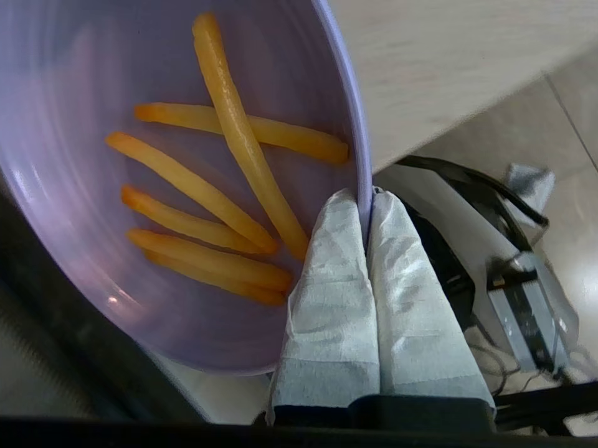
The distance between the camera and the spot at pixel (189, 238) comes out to 7.7 in.
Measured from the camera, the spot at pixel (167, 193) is 7.8 in away.
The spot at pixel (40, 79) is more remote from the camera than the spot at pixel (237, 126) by 1.7 in.
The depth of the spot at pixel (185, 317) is 7.9 in.
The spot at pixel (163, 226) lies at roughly 8.1 in from the camera.
